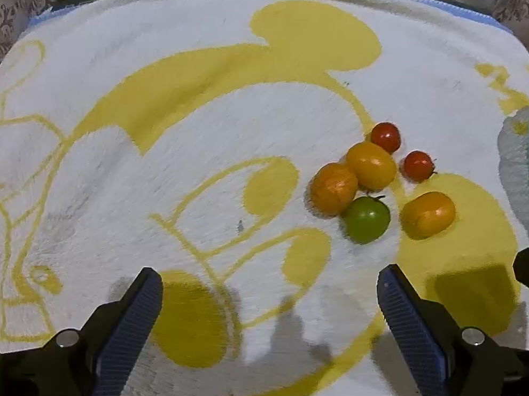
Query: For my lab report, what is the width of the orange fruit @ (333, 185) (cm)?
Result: 3.9 centimetres
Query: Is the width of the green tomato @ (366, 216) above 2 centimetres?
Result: Yes
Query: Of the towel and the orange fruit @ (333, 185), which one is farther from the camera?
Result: The towel
